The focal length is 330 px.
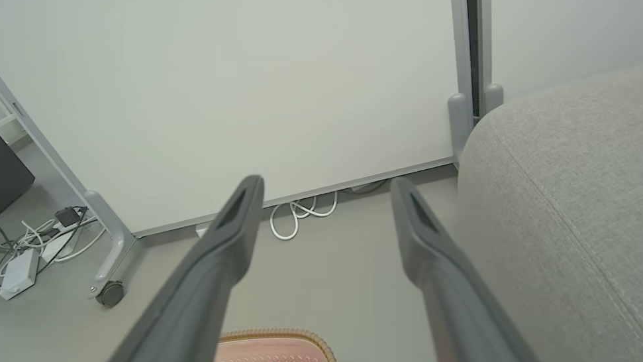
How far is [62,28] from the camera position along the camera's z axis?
0.630m

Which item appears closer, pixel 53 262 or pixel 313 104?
pixel 313 104

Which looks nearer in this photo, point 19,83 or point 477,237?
point 477,237

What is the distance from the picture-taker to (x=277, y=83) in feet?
2.273

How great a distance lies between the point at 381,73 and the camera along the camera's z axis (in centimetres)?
68.0

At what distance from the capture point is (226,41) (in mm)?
643

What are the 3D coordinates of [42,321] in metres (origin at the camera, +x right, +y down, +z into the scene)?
(-0.761, 0.383, 0.878)

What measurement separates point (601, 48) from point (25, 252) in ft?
5.911

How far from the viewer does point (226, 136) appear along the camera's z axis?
76.9 centimetres

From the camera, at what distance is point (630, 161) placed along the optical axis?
10.15 inches

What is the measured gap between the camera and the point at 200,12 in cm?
61.4

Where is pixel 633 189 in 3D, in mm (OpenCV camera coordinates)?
(245, 7, 239)

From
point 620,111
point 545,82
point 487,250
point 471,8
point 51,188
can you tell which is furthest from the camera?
point 51,188

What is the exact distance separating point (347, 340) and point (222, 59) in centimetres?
60.1

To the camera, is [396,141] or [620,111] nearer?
[620,111]

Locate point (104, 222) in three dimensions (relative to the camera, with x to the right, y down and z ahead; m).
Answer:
(-0.603, 0.115, 0.906)

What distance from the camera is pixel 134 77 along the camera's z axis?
27.04 inches

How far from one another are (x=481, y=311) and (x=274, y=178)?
2.582 feet

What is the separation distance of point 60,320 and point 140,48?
0.746 metres

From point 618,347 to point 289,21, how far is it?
0.649 metres

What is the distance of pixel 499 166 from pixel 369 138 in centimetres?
42.7

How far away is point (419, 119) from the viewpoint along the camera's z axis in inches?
29.16

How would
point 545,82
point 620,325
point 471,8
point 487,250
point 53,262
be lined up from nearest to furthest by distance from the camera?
point 620,325, point 487,250, point 471,8, point 545,82, point 53,262
